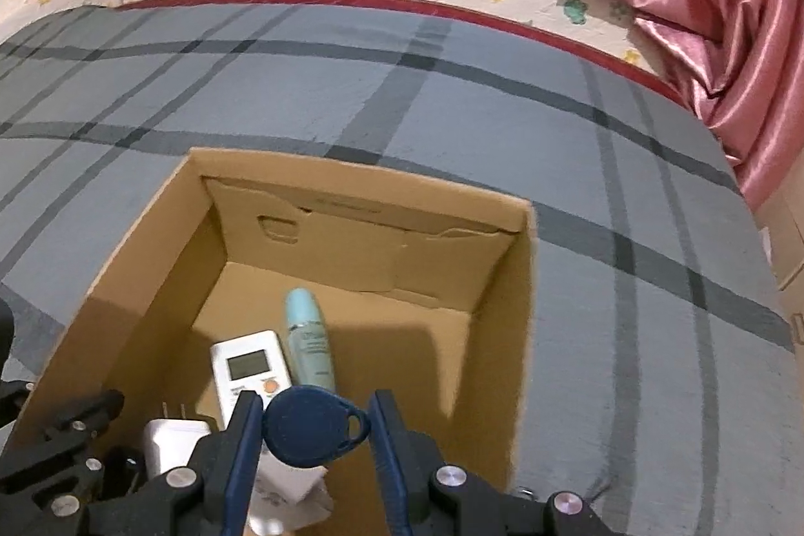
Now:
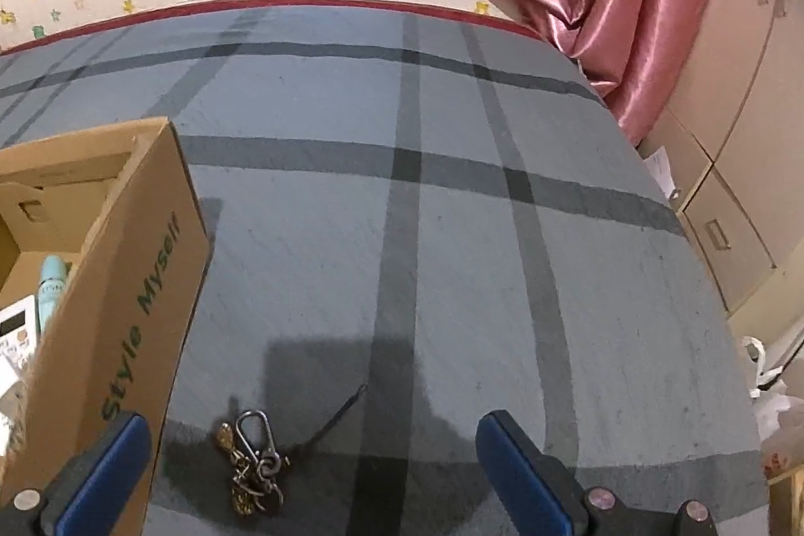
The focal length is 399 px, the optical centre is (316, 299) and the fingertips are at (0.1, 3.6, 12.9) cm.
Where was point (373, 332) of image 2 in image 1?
[612, 421]
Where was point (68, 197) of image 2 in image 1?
[343, 230]
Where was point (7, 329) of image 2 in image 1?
[241, 371]
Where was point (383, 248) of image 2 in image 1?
[615, 340]
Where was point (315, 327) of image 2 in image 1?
[572, 412]
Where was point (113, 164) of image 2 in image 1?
[443, 224]
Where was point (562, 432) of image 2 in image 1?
[707, 516]
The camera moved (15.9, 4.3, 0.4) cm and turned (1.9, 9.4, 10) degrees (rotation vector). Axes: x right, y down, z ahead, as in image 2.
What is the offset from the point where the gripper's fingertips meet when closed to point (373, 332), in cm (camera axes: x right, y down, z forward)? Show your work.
Match in image 1: (612, 421)
Lens distortion: too large to triangulate
Depth: about 25.5 cm
Right of the camera = (x - centre x) * depth / focal length = (373 - 316) * 25.5 / 399 = 3.6 cm
Down from the camera = (y - centre y) * depth / focal length = (332 - 299) * 25.5 / 399 = 2.1 cm
From the fingertips = (right, down, depth) - fingertips = (3.6, 2.1, 25.5) - (0.1, 3.6, 12.9) = (3.5, -1.5, 12.6) cm
Between the fingers? no
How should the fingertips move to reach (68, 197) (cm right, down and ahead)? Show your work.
Match in image 1: (343, 230)
Lens distortion: too large to triangulate
Depth: about 25.5 cm
Right of the camera: about -19.1 cm
Down from the camera: about -7.9 cm
From the fingertips = (right, down, depth) - fingertips = (-19.1, -7.9, 25.5) - (0.1, 3.6, 12.9) = (-19.2, -11.5, 12.6) cm
Between the fingers? no
